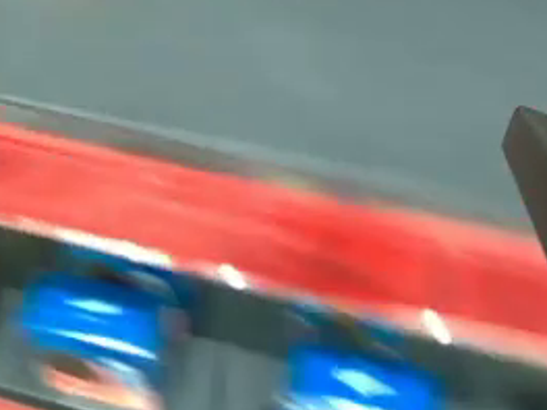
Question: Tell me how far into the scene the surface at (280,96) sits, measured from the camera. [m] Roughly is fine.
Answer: roughly 0.26 m

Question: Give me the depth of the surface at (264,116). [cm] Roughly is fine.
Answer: roughly 26 cm

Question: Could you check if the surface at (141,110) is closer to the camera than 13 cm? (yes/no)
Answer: no

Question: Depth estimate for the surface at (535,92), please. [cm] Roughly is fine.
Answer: roughly 27 cm

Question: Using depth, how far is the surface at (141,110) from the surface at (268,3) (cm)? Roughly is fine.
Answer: roughly 8 cm

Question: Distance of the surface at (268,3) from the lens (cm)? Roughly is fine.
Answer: roughly 29 cm

